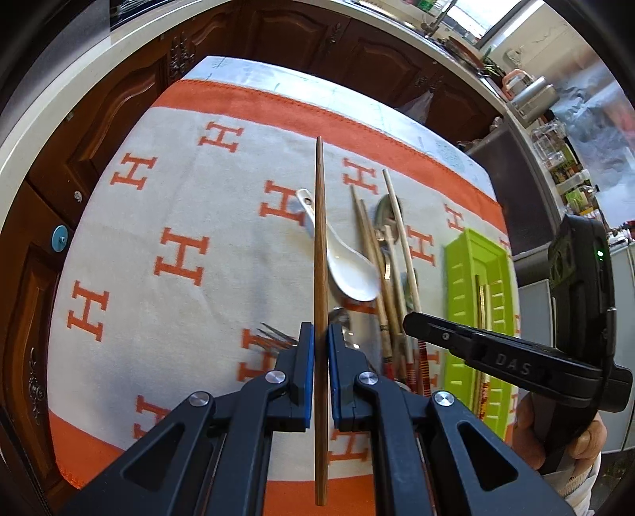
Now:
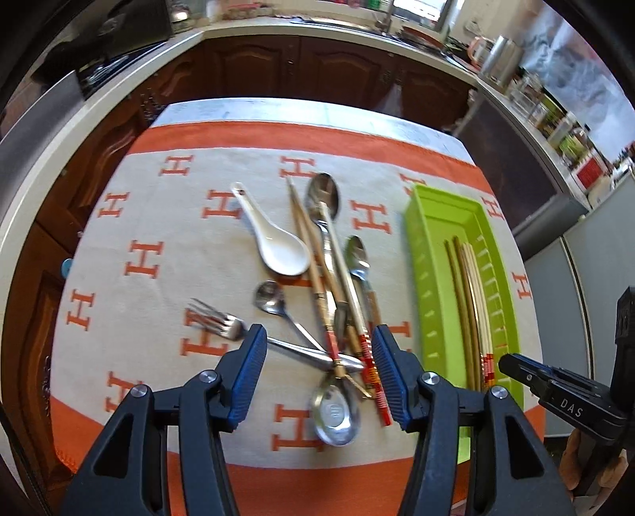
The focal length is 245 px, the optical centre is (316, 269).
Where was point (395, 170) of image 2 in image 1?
[441, 198]
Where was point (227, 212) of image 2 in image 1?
[289, 214]
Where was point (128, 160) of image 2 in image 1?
[154, 113]
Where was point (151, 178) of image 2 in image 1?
[187, 145]
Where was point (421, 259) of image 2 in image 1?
[459, 298]
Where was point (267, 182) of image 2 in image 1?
[330, 186]
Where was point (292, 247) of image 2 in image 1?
[363, 271]
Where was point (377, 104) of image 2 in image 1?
[404, 105]
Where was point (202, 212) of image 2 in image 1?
[259, 207]
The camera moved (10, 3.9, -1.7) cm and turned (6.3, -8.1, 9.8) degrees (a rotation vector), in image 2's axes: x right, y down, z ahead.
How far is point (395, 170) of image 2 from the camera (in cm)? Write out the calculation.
Match in image 1: (441, 198)
Lens distortion: too large to triangulate
Depth by eye: about 33.1 cm
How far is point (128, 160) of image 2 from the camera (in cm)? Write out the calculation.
Match in image 1: (154, 113)
Lens distortion: too large to triangulate
Depth by eye: about 27.6 cm
